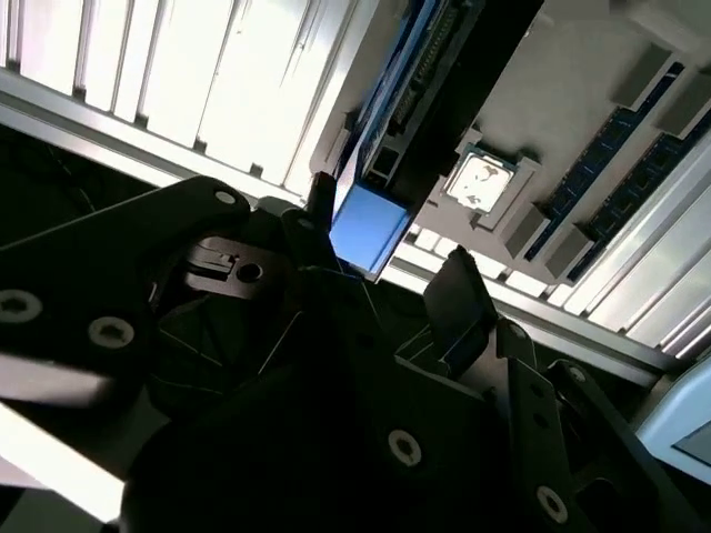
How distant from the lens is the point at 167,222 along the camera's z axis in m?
0.088

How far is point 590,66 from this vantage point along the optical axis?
0.255 meters

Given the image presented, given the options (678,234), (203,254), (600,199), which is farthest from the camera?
(678,234)

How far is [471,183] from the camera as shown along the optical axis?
0.280 m

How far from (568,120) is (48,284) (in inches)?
11.32

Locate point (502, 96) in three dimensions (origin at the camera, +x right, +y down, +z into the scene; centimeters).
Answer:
(9.0, -10.2, 26.4)

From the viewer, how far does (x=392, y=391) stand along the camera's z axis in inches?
2.89

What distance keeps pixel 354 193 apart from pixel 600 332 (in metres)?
0.315

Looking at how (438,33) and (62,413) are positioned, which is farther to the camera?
(438,33)

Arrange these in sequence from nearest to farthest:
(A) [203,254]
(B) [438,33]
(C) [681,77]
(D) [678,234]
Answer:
(A) [203,254] → (B) [438,33] → (C) [681,77] → (D) [678,234]

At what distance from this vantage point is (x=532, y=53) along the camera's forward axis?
0.252 m

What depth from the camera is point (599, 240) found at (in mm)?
288

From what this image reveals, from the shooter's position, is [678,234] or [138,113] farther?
[678,234]

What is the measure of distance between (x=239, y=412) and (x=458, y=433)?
0.040 meters

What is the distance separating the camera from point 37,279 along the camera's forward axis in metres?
0.065

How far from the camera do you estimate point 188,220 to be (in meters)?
0.092

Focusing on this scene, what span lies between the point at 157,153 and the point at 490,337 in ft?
0.864

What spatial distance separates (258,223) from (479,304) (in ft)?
0.215

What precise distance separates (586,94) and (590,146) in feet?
0.104

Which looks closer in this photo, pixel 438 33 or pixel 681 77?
pixel 438 33

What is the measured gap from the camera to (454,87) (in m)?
0.125

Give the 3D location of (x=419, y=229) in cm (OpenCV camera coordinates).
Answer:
(4.8, -2.6, 32.2)

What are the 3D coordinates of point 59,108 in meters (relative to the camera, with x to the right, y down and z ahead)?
(-0.190, -0.101, 0.281)
